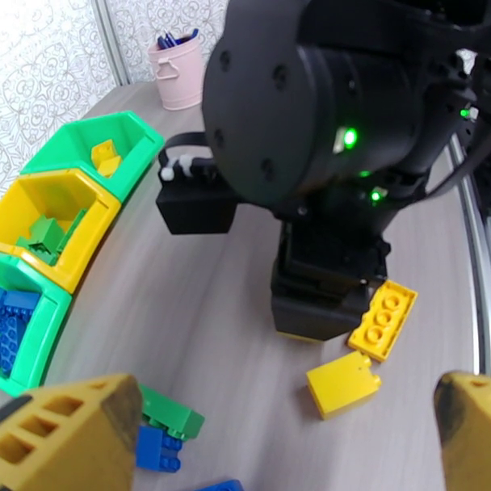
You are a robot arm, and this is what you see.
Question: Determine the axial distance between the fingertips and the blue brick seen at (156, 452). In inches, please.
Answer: 1.3 inches.

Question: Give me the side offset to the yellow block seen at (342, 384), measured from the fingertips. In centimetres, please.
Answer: Right 3.7 centimetres.

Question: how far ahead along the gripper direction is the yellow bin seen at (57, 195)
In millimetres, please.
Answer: 271 millimetres.

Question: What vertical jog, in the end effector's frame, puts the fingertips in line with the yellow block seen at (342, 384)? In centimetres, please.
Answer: Down 9.2 centimetres.

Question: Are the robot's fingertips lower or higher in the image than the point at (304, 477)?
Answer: Higher.

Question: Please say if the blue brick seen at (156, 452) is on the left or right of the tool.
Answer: Left.

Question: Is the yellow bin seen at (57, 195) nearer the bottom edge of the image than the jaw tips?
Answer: No.

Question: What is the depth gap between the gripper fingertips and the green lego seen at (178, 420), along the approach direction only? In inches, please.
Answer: 2.2 inches.

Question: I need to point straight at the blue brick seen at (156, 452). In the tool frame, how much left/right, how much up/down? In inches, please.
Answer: Left 3.4 inches and down 5.0 inches.

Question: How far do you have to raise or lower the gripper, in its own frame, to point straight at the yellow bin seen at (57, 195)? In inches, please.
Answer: Down 1.2 inches.

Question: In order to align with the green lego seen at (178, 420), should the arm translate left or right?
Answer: Left.

